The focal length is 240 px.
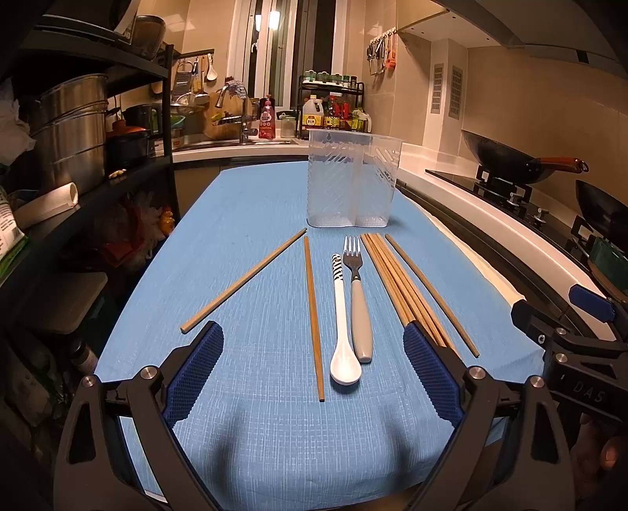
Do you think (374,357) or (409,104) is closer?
(374,357)

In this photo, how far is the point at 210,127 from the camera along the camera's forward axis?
1192 millimetres

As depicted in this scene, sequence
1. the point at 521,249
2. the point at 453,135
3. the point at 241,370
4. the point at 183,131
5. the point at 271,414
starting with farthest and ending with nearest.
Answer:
the point at 183,131 → the point at 453,135 → the point at 521,249 → the point at 241,370 → the point at 271,414

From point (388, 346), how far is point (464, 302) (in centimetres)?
12.6

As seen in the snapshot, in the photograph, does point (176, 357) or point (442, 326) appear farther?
point (442, 326)

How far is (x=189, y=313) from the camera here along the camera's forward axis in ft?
0.68

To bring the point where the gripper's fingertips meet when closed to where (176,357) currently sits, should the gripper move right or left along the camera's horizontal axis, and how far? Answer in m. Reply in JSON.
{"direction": "left", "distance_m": 0.052}

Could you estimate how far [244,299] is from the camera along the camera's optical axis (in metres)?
0.23

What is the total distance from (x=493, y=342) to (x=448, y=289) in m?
0.09

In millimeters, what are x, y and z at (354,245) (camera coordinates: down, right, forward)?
(-15, 57, 340)

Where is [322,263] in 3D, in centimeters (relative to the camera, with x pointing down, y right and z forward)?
(1.0, 1.0, 29.6)

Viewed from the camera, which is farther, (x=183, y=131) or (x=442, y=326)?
(x=183, y=131)

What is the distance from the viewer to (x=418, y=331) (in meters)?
0.10

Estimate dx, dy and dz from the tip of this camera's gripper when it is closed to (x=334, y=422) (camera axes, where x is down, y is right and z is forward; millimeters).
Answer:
(75, 13, 1)

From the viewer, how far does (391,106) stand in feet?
3.33

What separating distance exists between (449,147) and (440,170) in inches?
14.44

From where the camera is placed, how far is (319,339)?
7.68 inches

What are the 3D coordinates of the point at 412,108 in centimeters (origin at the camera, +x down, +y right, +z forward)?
(-76.5, 50.9, 101.5)

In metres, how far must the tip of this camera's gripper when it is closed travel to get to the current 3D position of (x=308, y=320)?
0.09

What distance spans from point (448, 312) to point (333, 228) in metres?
0.22

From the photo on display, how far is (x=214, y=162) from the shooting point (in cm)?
89.6

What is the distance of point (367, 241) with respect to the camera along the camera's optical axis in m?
0.34

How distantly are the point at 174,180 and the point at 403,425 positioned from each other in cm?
108.2

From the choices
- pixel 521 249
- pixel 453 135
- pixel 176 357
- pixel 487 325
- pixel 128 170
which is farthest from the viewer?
pixel 453 135

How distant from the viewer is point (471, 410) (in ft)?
0.16

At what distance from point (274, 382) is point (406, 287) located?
0.17 meters

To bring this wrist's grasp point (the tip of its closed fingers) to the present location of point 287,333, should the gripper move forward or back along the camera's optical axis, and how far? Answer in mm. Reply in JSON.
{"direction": "forward", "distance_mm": 69}
